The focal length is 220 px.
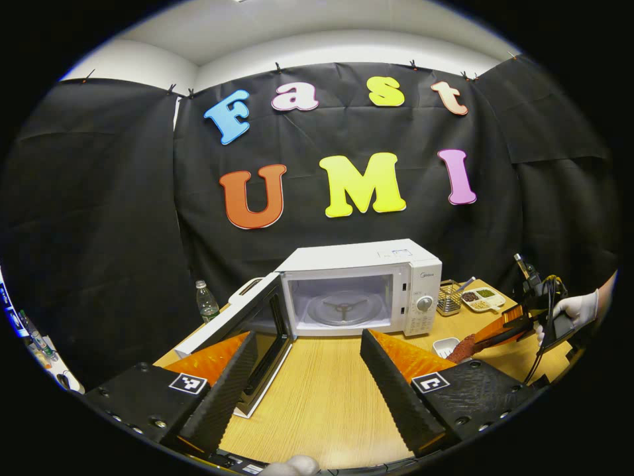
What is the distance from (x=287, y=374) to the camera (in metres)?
0.380

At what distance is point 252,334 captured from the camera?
0.136 metres

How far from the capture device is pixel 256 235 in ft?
2.775

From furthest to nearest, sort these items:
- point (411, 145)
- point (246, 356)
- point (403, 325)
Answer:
point (411, 145) > point (403, 325) > point (246, 356)

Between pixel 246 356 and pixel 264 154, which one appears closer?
pixel 246 356

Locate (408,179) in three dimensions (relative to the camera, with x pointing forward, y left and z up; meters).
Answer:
(0.798, -0.382, 0.276)

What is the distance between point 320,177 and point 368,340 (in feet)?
2.586

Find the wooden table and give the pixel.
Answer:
(322, 390)

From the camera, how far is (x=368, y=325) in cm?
49.6

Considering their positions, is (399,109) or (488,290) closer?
(488,290)

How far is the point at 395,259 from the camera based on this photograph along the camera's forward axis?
18.23 inches

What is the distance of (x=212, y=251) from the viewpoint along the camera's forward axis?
0.853 meters

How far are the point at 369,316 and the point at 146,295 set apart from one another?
2.827 ft

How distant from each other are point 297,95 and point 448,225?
3.138 feet

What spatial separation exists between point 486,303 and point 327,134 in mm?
946

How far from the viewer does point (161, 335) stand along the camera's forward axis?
0.664 metres

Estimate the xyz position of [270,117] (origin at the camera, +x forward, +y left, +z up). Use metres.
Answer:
(0.797, 0.206, 0.617)

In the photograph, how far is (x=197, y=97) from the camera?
75.1cm
